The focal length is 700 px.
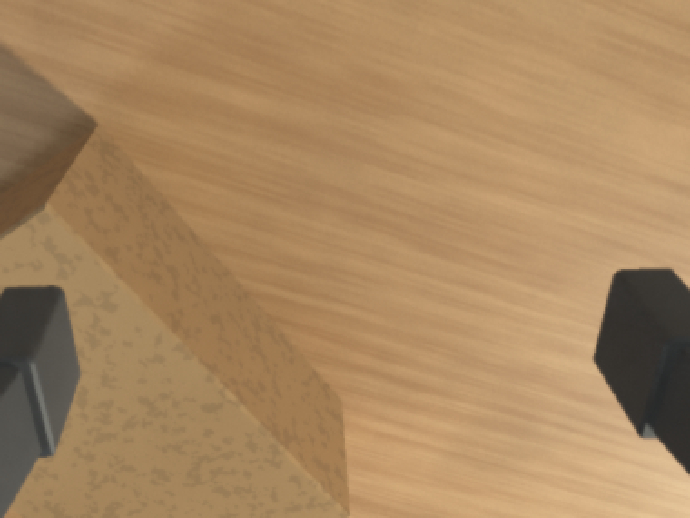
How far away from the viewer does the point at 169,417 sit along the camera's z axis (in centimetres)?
16.4

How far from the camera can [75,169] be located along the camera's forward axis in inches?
5.80

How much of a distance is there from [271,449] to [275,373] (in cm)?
2.2

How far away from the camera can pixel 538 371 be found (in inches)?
8.56

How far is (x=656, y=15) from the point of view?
0.529 ft

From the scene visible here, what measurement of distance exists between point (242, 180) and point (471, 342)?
0.271 ft

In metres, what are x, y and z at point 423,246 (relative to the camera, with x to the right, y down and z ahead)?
(0.021, -0.004, 0.192)

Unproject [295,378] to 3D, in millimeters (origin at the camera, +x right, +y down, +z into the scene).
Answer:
(-14, 32, 196)

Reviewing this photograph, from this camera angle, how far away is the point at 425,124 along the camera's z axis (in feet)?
0.565

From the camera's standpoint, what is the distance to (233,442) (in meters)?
0.169

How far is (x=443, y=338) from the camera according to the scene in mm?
209

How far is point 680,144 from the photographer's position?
17.9cm

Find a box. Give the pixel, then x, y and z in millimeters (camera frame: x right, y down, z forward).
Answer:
(160, 389), at (-42, 29, 159)
